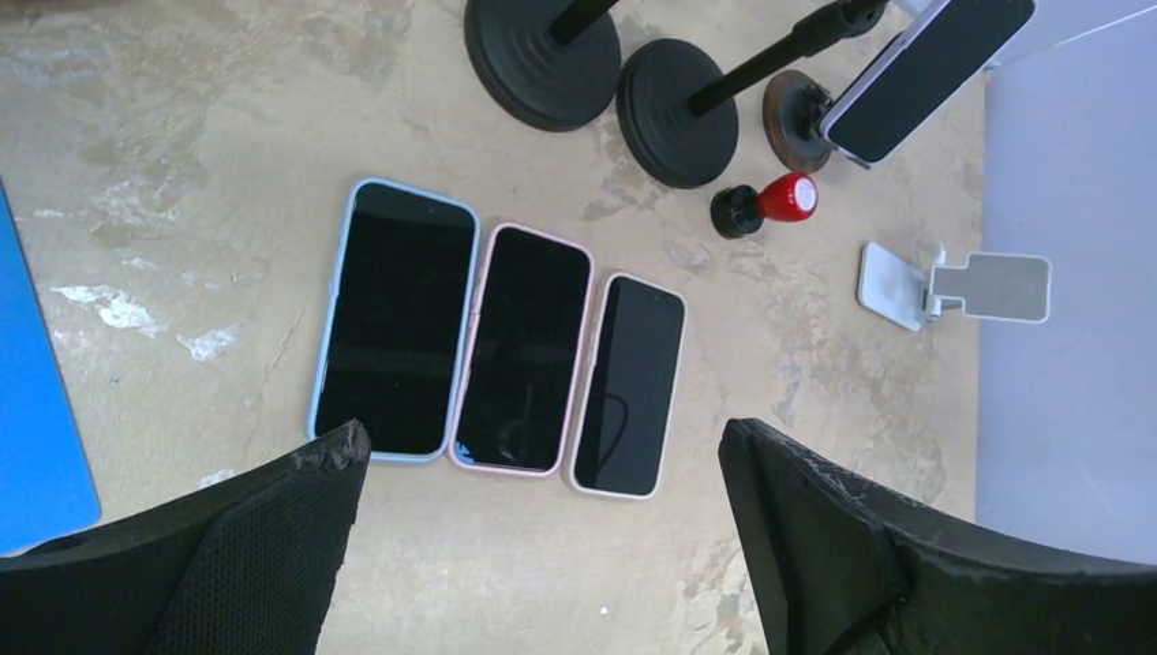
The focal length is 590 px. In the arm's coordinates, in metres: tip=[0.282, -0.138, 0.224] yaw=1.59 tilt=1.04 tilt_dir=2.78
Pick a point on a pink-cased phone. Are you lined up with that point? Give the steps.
Pink-cased phone: at (508, 225)
Going straight down, the gripper lands at: (373, 410)
Error right in the picture ≈ 0.074 m
Error up in the picture ≈ 0.112 m
Picture right, in the arm's axes = (cos(yaw), sin(yaw)) = (cos(1.59), sin(1.59)) = (-0.019, 1.000)
Picture up, in the arm's axes = (-sin(yaw), cos(yaw)) = (-1.000, -0.019)
Move = error right · picture right + error up · picture up = 0.074 · (-0.019, 1.000) + 0.112 · (-1.000, -0.019) = (-0.113, 0.072) m
New position = tip + move = (0.282, -0.138) + (-0.113, 0.072) = (0.169, -0.066) m
Distance to move = √((-0.113)² + 0.072²) = 0.134 m
Lined up (within 0.02 m)? 0.134 ≥ 0.02, so no
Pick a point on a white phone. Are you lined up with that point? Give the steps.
White phone: at (954, 37)
Going straight down, the gripper lands at: (373, 410)
Error right in the picture ≈ 0.355 m
Error up in the picture ≈ 0.262 m
Picture right, in the arm's axes = (cos(yaw), sin(yaw)) = (cos(1.59), sin(1.59)) = (-0.019, 1.000)
Picture up, in the arm's axes = (-sin(yaw), cos(yaw)) = (-1.000, -0.019)
Move = error right · picture right + error up · picture up = 0.355 · (-0.019, 1.000) + 0.262 · (-1.000, -0.019) = (-0.269, 0.350) m
New position = tip + move = (0.282, -0.138) + (-0.269, 0.350) = (0.013, 0.212) m
Distance to move = √((-0.269)² + 0.350²) = 0.441 m
Lined up (within 0.02 m)? 0.441 ≥ 0.02, so no
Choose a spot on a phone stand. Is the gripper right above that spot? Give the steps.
Phone stand: at (543, 51)
Going straight down, the gripper lands at: (373, 410)
Error right in the picture ≈ 0.090 m
Error up in the picture ≈ 0.224 m
Picture right, in the arm's axes = (cos(yaw), sin(yaw)) = (cos(1.59), sin(1.59)) = (-0.019, 1.000)
Picture up, in the arm's axes = (-sin(yaw), cos(yaw)) = (-1.000, -0.019)
Move = error right · picture right + error up · picture up = 0.090 · (-0.019, 1.000) + 0.224 · (-1.000, -0.019) = (-0.226, 0.086) m
New position = tip + move = (0.282, -0.138) + (-0.226, 0.086) = (0.056, -0.052) m
Distance to move = √((-0.226)² + 0.086²) = 0.242 m
Lined up (within 0.02 m)? 0.242 ≥ 0.02, so no
